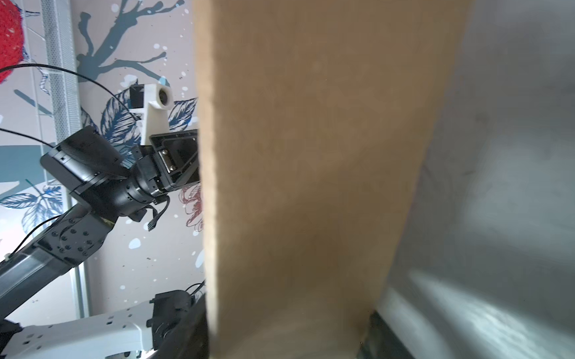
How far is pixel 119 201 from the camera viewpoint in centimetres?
31.7

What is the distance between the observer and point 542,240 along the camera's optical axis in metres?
0.06

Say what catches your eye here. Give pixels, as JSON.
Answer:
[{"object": "brown board", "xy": [310, 152]}]

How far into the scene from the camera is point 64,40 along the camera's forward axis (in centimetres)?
51.2

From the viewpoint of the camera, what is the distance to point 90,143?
0.964ft

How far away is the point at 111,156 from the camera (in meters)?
0.31

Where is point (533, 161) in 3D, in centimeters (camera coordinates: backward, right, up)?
(-6.2, 6.7, 0.5)

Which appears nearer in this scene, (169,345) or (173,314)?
(169,345)

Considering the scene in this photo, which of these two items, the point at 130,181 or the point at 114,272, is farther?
the point at 114,272

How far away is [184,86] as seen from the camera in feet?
2.15

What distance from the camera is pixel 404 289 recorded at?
0.337 ft

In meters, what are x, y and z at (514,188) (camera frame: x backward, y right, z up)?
(-0.067, 0.066, -0.002)

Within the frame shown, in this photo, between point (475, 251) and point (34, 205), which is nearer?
point (475, 251)

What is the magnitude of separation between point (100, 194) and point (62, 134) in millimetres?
384

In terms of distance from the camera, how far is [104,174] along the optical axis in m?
0.30

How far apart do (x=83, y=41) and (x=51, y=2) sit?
79 mm

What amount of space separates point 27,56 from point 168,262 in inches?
24.14

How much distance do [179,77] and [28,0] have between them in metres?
0.33
